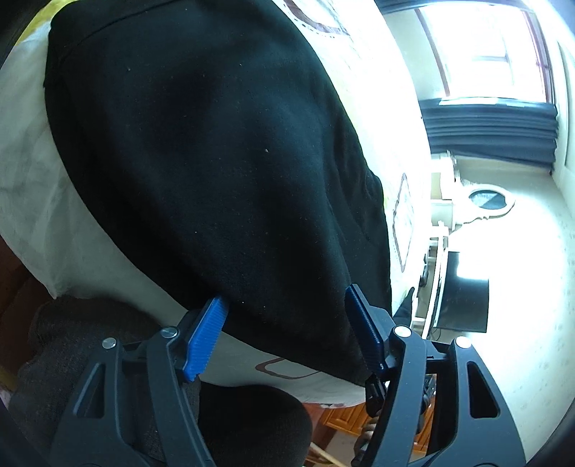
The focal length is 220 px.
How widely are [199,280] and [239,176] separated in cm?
5.2

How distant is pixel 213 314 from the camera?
0.090 m

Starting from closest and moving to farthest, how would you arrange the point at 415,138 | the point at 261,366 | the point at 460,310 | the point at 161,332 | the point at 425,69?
the point at 161,332 → the point at 261,366 → the point at 415,138 → the point at 460,310 → the point at 425,69

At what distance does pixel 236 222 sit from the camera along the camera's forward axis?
10.3cm

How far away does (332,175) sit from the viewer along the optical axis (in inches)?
7.04

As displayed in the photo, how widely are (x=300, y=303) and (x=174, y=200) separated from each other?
9.9cm

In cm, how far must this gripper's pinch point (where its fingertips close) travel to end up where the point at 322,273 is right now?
2.6

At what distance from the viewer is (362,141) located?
0.899ft

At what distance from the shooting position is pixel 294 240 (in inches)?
4.93

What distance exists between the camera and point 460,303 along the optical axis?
140.4 centimetres

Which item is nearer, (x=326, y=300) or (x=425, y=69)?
(x=326, y=300)

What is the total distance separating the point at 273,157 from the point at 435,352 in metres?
0.117

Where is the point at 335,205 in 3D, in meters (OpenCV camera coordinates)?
(0.042, -0.024, 0.190)

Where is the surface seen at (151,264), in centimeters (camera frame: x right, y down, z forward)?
(-6.1, 1.5, 8.7)

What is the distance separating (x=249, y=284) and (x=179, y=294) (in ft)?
0.123

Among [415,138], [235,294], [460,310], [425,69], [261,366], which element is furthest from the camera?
[425,69]

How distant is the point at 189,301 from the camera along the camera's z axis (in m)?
0.103

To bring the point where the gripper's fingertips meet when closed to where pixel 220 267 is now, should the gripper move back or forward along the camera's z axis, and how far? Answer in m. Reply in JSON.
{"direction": "back", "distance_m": 0.031}

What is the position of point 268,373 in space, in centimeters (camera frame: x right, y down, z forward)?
(-2.1, 15.6, 21.1)

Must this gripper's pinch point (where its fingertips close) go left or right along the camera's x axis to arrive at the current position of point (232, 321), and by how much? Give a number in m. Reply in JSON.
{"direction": "left", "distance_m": 0.032}

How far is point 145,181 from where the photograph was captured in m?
0.069

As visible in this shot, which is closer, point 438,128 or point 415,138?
point 415,138

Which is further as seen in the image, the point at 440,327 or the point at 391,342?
the point at 440,327

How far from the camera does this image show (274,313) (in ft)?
0.417

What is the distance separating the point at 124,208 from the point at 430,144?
11.178ft

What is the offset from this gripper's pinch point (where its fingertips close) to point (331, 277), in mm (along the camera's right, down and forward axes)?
(30, -5, 13)

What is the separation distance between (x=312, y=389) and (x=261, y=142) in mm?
375
